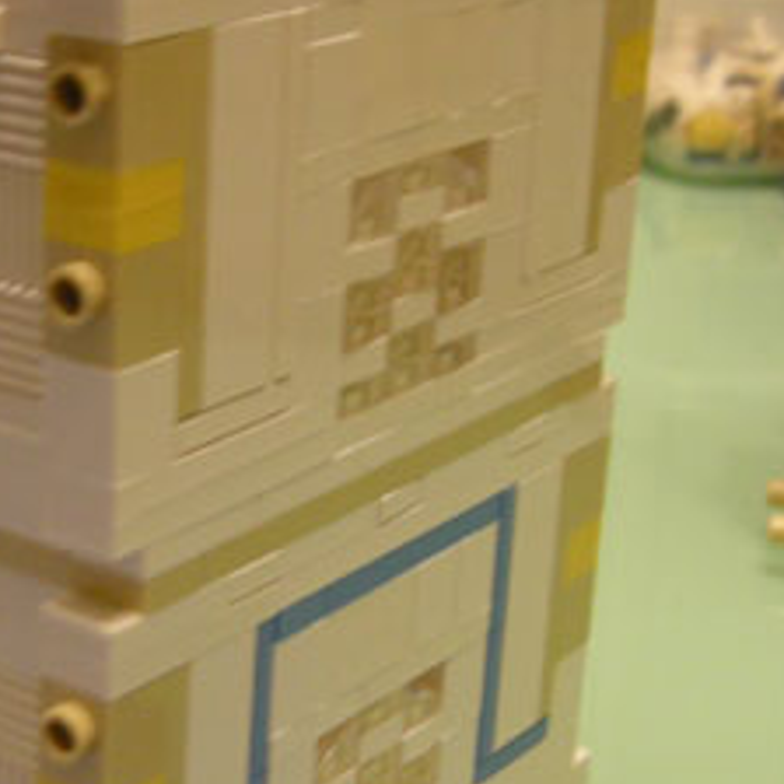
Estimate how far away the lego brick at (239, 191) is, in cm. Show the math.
Edges: (252, 18), (239, 399)
Physical size ≈ 3.2 cm
Size in pixels = √((252 − 239)² + (399 − 18)²) = 381 px
Focal length ≈ 2330 px
Depth = focal length × physical size ÷ size in pixels = 2330 × 3.2 ÷ 381 = 19.6 cm
